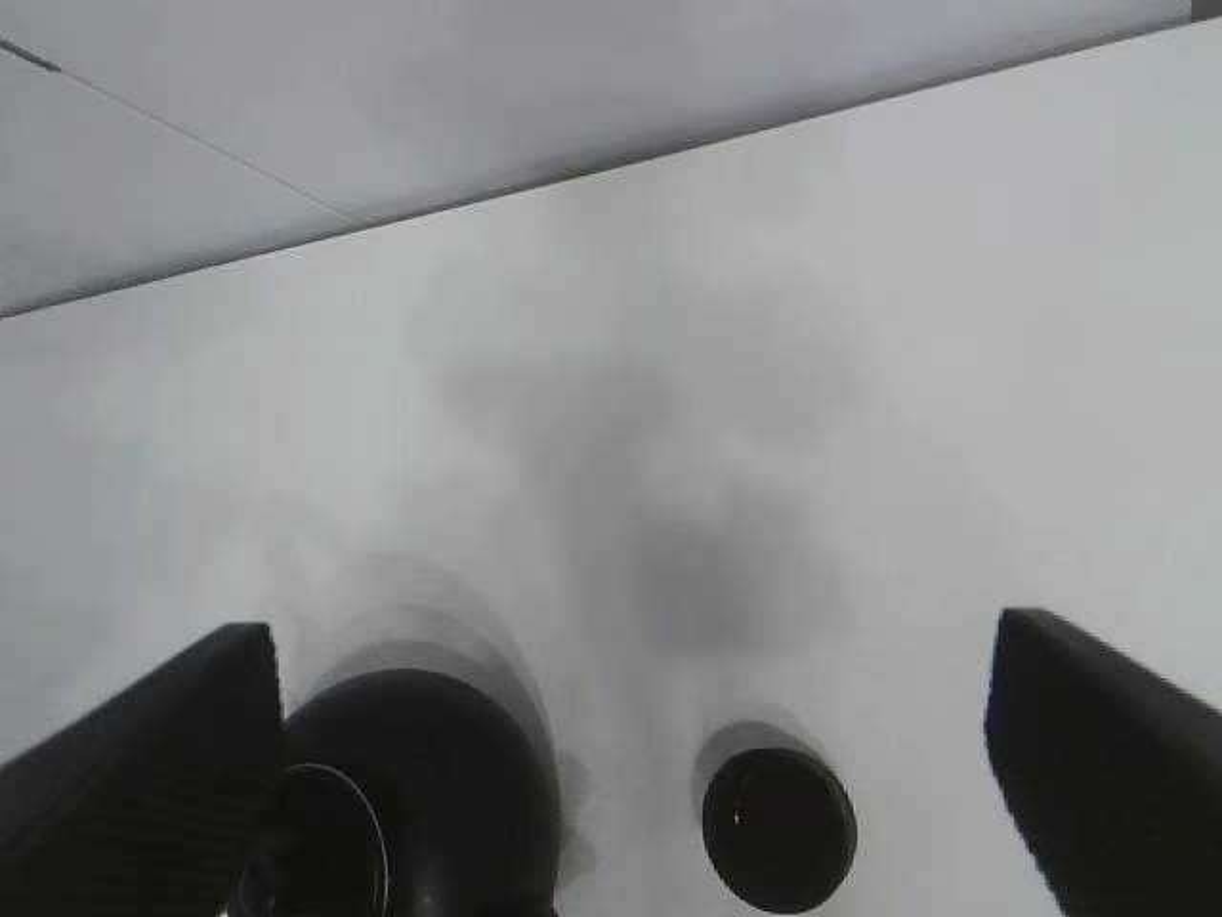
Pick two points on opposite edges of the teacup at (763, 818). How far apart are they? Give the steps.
Real span ~ 5.2 cm
Opposite edges: (702, 830), (850, 802)
Apparent span = sqrt((850 - 702)**2 + (830 - 802)**2) = 151 px
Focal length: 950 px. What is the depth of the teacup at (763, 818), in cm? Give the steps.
Depth = focal length * real span / apparent span = 950 * 5.2 / 151 = 32.7 cm
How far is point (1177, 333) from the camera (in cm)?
32.2
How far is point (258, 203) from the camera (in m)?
0.49
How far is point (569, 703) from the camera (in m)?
0.39
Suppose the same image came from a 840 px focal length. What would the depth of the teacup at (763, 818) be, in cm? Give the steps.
Depth = focal length * real span / apparent span = 840 * 5.2 / 151 = 28.9 cm
